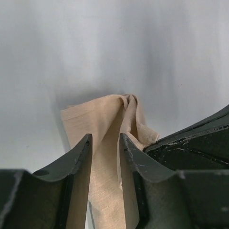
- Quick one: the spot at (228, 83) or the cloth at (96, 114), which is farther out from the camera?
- The spot at (228, 83), by depth.
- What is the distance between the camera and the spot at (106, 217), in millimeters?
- The camera is 216 millimeters from the spot at (106, 217).
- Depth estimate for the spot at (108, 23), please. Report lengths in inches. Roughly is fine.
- The spot at (108, 23) sits about 8 inches away.
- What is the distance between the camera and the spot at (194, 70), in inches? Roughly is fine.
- Roughly 11 inches.
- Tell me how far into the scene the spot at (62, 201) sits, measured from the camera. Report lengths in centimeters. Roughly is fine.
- Approximately 6 centimeters.
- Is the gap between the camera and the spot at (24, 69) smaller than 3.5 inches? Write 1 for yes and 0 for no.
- 0
